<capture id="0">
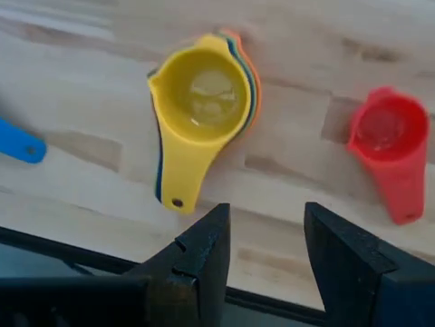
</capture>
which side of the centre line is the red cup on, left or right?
right
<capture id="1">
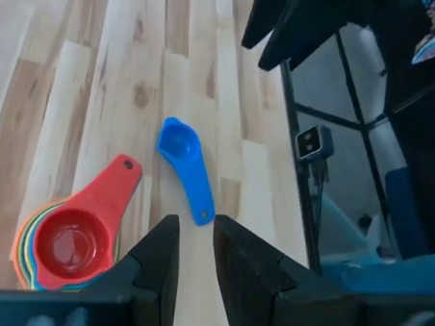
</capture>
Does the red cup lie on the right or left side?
left
